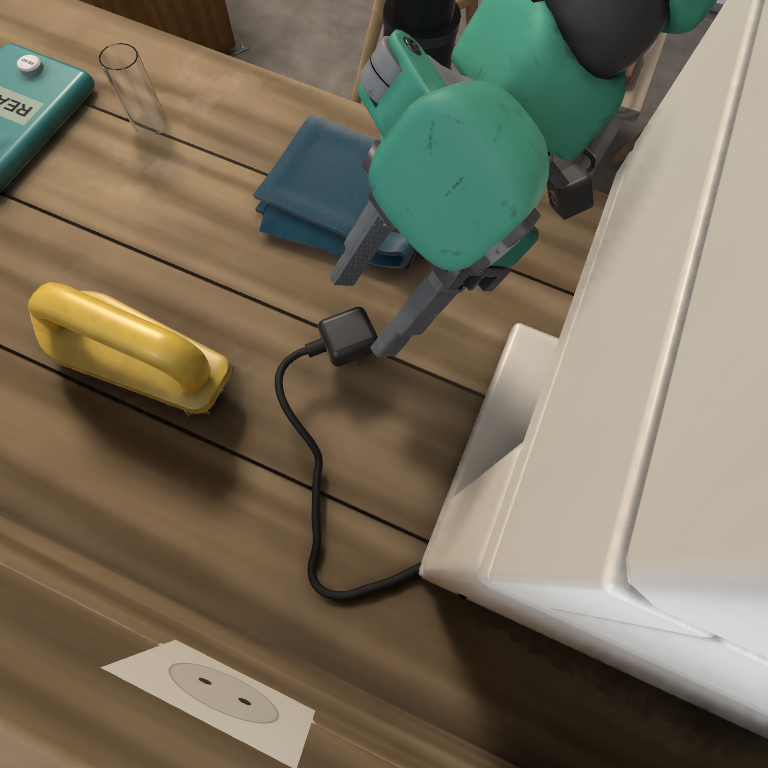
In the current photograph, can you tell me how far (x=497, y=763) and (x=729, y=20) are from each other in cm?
37.8

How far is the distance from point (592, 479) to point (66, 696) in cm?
16.2

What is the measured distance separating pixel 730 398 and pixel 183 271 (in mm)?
454

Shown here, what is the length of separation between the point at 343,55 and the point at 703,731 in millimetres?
1982

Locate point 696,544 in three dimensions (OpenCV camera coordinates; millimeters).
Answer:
(39, 20, 63)

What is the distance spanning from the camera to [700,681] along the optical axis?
15.7cm

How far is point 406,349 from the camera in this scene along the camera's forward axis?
426 mm

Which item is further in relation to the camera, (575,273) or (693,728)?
(575,273)

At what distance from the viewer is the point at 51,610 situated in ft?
0.700

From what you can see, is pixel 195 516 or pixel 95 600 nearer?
pixel 95 600

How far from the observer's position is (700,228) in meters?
0.110

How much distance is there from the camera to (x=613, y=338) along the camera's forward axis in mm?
134

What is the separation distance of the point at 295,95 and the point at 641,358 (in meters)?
0.526

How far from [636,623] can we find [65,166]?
573 millimetres

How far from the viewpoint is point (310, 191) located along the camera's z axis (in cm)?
45.4

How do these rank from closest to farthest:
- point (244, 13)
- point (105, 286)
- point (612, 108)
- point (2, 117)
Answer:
1. point (612, 108)
2. point (105, 286)
3. point (2, 117)
4. point (244, 13)

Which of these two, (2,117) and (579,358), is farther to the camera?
(2,117)

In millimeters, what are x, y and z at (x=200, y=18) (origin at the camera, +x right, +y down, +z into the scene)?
(-575, -1145, 1579)

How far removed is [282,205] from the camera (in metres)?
0.445

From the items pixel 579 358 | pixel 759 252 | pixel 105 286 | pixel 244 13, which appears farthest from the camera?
pixel 244 13

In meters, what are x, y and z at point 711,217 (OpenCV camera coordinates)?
(0.068, -0.034, 0.104)

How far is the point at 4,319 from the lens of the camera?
419mm

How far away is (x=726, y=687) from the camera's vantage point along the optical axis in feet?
0.459
